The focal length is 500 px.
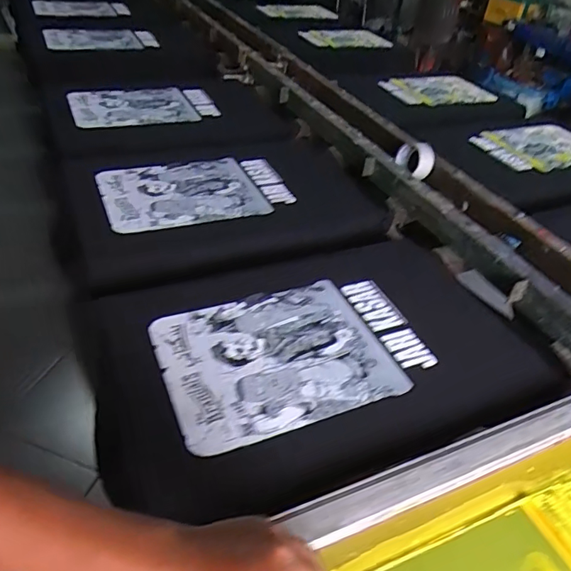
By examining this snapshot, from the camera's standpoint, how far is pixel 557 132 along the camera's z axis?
4.944ft

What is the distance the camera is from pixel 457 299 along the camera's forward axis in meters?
1.015

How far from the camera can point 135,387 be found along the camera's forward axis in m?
1.973

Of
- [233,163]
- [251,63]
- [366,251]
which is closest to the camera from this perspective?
[366,251]

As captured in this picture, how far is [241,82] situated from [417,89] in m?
0.600

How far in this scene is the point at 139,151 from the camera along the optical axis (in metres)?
1.176

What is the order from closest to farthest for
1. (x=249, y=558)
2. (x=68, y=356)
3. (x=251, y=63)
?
(x=249, y=558), (x=251, y=63), (x=68, y=356)

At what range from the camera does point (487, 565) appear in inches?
20.75

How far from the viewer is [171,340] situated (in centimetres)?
72.6

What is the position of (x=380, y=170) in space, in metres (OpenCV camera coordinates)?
(0.223, -0.270, 1.175)

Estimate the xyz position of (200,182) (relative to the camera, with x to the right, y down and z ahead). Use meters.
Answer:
(-0.184, -0.223, 1.083)

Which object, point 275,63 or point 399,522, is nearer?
point 399,522

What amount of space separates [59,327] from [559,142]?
1.783 metres

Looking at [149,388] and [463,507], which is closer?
[463,507]

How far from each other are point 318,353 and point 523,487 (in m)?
0.309

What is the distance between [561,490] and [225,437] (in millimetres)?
409

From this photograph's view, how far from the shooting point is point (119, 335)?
1878 millimetres

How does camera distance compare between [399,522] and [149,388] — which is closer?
[399,522]

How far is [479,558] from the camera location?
0.532 m

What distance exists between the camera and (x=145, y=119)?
4.280 feet

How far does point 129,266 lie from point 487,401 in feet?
2.103

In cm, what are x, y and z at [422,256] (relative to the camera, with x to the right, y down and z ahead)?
(26.9, -5.6, 98.7)

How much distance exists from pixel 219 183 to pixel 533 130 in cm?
100.3
